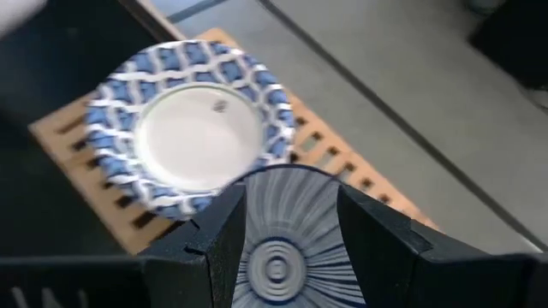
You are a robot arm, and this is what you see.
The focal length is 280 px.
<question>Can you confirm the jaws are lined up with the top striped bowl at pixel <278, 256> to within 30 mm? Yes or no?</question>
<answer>no</answer>
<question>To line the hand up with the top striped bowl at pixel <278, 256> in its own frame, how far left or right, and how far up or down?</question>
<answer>7 mm left, 76 mm down</answer>
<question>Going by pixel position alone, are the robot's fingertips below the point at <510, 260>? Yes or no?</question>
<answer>no</answer>
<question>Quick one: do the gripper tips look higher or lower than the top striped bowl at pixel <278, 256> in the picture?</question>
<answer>higher</answer>
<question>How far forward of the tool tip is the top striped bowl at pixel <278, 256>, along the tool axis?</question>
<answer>55 mm</answer>
